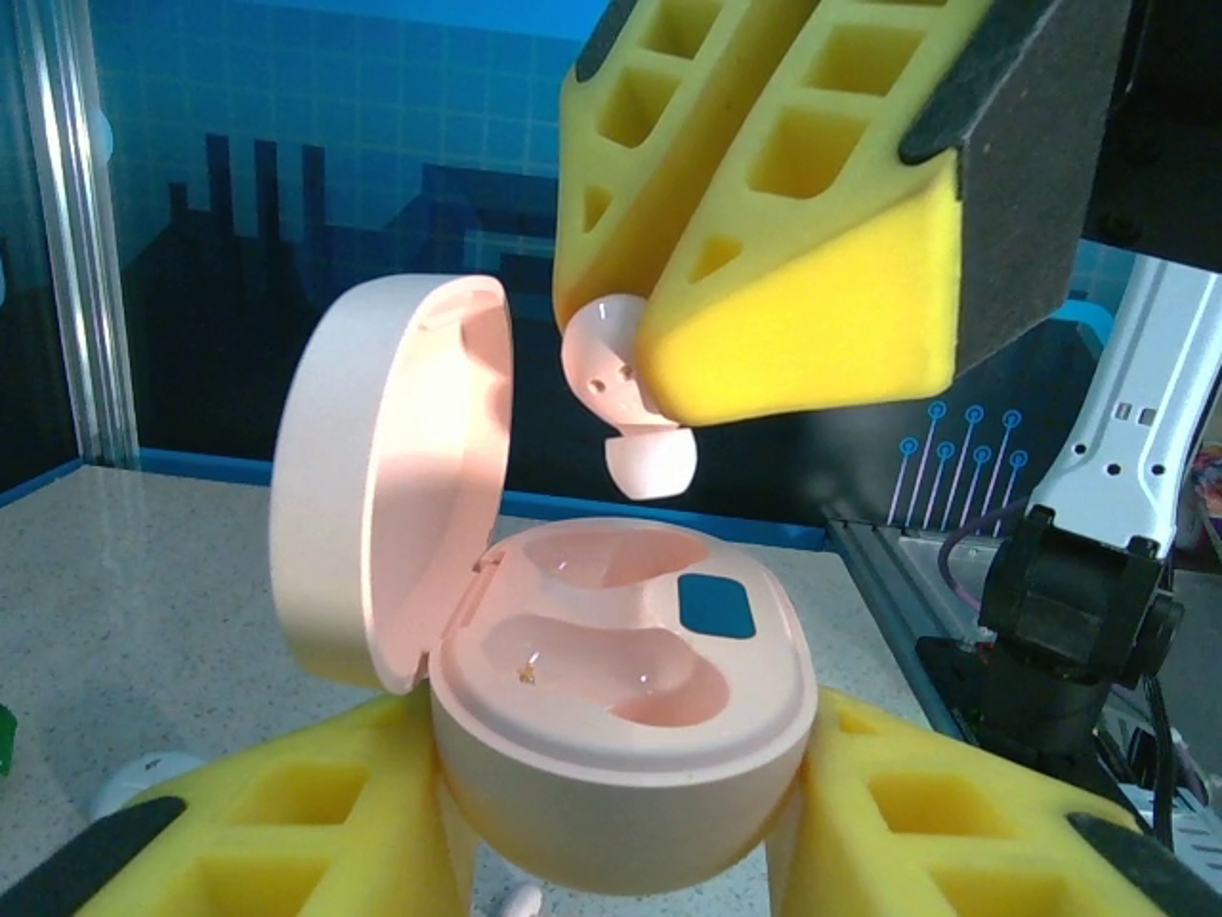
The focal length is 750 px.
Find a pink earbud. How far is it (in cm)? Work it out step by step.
Pixel: (652, 457)
Edge pixels: (592, 303), (662, 497)
Size in pixels = √((662 - 592)² + (497 - 303)²) = 206 px
Real size ≈ 2.8 cm
Distance = focal length × real size / size in pixels = 750 × 2.8 / 206 = 10.2 cm
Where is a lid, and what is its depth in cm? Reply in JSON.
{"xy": [409, 476], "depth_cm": 8.1}
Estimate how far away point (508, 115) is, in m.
0.64
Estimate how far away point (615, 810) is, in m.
0.06
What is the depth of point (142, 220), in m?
0.68
